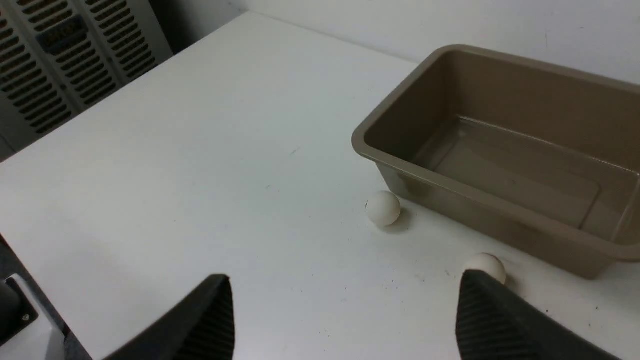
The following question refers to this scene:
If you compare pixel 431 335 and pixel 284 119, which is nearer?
pixel 431 335

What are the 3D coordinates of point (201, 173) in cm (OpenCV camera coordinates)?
(-18.7, -2.2, 66.3)

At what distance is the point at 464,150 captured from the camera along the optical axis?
24.15 inches

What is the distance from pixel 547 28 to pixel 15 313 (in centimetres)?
70.5

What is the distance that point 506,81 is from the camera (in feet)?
1.833

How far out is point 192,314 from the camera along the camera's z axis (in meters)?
0.092

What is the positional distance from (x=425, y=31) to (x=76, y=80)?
89.8cm

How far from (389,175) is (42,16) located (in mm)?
947

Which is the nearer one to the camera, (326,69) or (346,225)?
(346,225)

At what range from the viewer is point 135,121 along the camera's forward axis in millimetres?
792

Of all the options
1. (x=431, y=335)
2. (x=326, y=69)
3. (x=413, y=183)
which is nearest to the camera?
(x=431, y=335)

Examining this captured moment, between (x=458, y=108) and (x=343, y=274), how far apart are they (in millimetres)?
290

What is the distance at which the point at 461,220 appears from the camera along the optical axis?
0.503 m

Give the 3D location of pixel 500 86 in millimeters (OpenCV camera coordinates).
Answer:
(213, -127, 567)

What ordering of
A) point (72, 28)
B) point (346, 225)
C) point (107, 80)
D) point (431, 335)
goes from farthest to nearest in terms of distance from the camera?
point (107, 80), point (72, 28), point (346, 225), point (431, 335)

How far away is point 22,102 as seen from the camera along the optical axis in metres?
1.054

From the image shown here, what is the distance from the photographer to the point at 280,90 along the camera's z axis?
803mm

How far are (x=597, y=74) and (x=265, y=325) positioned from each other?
493 millimetres

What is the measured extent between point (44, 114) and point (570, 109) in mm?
1132

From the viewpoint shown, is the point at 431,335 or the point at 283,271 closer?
the point at 431,335

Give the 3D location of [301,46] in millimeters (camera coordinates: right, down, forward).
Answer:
(-56, -284, 912)

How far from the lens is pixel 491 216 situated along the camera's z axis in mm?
447

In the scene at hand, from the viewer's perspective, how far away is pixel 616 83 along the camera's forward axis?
1.640ft
